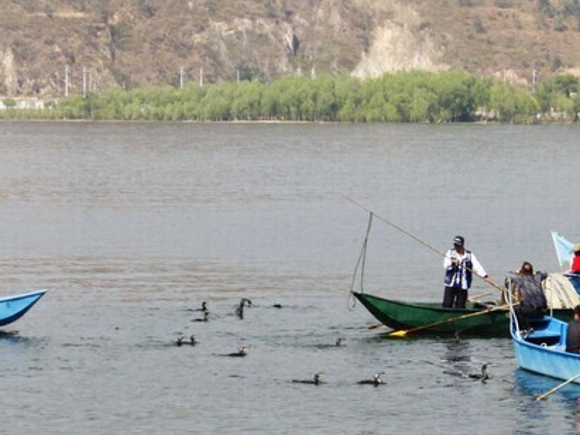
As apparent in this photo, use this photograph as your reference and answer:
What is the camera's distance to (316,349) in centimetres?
5520

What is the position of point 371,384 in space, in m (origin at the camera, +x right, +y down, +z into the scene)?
(2.18, 4.46, 49.03)

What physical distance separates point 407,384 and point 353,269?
2979 centimetres

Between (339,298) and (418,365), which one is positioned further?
(339,298)

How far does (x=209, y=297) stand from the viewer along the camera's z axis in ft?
222

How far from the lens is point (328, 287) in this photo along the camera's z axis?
71914mm

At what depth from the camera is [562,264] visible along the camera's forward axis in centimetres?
7763

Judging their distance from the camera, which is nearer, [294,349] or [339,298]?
[294,349]

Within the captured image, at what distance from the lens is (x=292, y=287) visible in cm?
7165

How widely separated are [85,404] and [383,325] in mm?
15319

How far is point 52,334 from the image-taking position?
5796cm

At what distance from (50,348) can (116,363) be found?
3415mm

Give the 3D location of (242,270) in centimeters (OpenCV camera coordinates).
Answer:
(-203, 224, 7763)

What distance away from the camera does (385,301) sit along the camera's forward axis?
5690 cm

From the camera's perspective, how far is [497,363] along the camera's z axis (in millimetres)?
52216

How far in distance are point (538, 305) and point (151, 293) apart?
19672mm

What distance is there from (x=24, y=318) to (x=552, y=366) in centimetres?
2029

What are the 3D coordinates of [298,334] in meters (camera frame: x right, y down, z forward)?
(0.27, 3.71, 58.53)

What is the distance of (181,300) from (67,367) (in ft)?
50.2

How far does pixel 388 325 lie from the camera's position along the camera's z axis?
5737cm

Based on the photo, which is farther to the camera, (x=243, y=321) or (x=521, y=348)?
(x=243, y=321)
